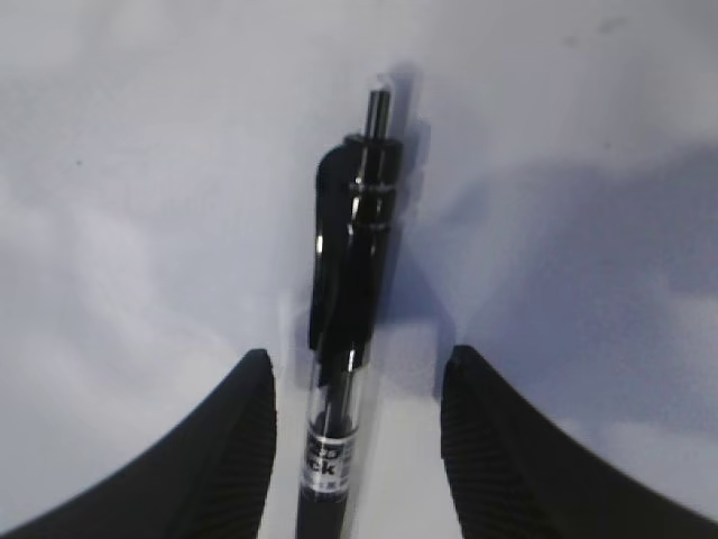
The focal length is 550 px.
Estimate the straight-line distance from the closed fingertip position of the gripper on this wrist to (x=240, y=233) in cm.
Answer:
3.8

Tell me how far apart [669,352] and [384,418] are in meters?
0.063

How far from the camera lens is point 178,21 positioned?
10.8 cm

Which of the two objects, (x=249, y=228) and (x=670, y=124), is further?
(x=249, y=228)

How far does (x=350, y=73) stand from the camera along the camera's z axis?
0.106 meters

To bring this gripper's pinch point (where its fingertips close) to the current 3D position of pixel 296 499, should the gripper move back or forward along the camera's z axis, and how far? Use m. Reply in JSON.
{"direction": "forward", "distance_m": 0.025}

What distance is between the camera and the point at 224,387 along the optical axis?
0.320 feet

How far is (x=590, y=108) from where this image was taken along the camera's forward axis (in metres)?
0.100

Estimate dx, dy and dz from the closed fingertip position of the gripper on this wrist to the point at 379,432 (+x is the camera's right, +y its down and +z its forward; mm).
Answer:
(6, 19, 12)

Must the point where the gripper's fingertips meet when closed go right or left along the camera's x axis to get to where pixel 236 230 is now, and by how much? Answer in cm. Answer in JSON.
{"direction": "left", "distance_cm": 2.6}

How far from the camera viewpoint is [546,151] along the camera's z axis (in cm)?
10.4

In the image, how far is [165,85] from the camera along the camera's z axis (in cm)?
11.3

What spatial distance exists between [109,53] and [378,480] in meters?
0.115

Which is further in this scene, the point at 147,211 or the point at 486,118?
the point at 147,211

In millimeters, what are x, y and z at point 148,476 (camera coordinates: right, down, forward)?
(-28, 30, 73)

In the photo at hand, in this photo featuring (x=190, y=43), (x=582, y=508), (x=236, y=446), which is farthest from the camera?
(x=190, y=43)

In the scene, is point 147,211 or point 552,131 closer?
point 552,131

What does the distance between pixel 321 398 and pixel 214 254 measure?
0.040 meters

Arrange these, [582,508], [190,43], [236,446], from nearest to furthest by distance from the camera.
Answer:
1. [582,508]
2. [236,446]
3. [190,43]

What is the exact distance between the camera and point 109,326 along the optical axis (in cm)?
13.8

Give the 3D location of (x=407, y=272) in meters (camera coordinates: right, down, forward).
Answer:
(0.010, 0.005, 0.117)

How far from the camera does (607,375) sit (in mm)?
117

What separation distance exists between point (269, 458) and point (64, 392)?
0.237 ft

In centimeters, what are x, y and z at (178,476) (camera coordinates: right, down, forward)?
(-2.4, 3.0, 7.2)

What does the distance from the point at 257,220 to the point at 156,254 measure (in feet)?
0.088

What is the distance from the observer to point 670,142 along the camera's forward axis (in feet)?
0.327

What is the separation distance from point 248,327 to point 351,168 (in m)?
0.050
